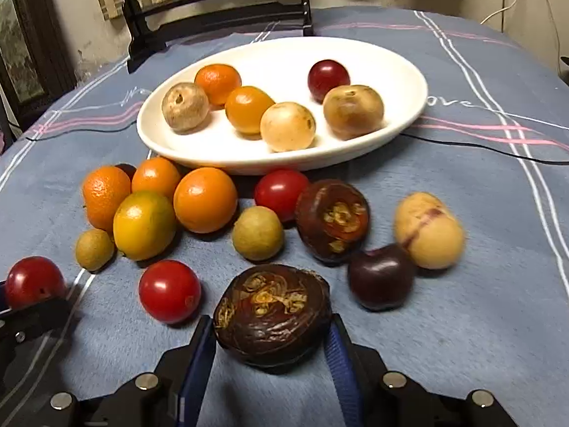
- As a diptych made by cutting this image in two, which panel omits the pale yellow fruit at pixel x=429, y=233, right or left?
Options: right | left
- left
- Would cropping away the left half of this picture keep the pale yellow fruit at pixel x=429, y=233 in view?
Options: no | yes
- yes
